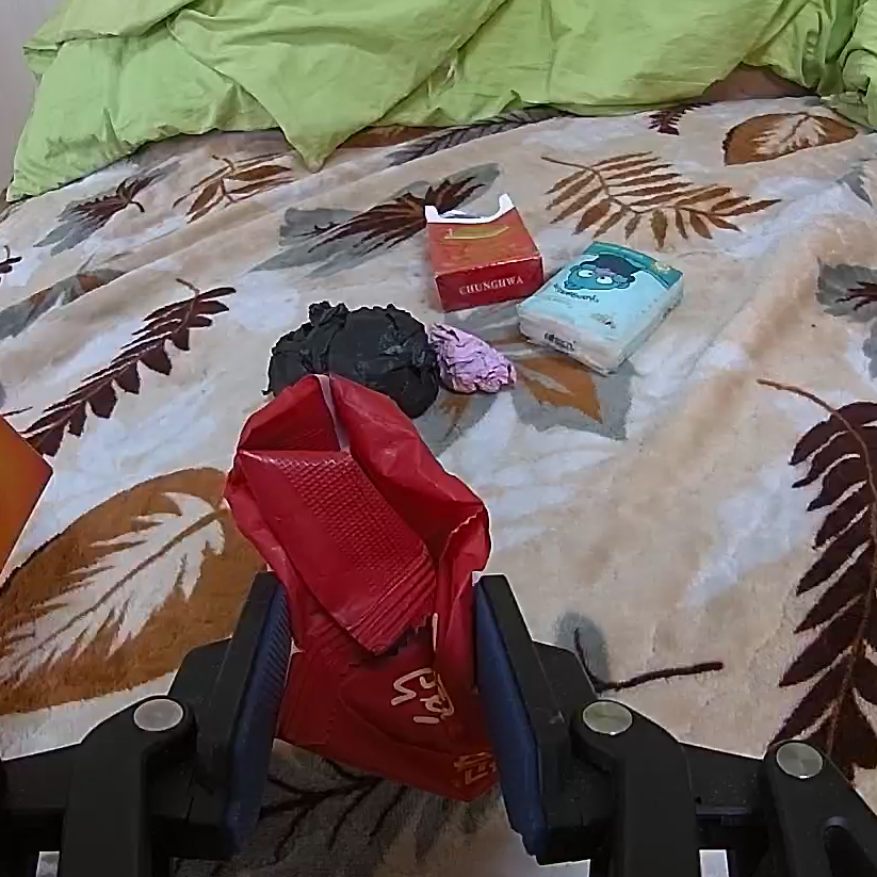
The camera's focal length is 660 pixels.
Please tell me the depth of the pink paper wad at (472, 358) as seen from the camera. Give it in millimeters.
282
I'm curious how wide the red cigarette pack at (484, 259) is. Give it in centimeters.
5.8
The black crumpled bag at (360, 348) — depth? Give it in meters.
0.276
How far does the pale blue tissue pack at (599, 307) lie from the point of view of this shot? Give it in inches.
10.9
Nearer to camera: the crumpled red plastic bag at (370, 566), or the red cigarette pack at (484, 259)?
crumpled red plastic bag
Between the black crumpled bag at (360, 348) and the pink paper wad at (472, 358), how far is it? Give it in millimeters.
49
